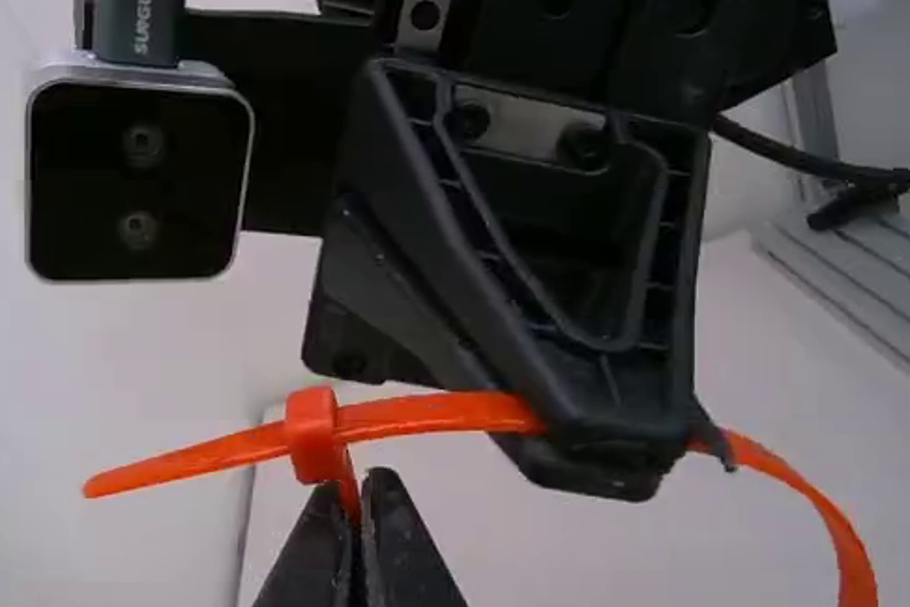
Q: What would it take, sideways and vertically, for the arm to point at the strap near (315, 431)?
A. left by 0.00 m and up by 0.02 m
B. left by 0.00 m and down by 0.02 m
A: A
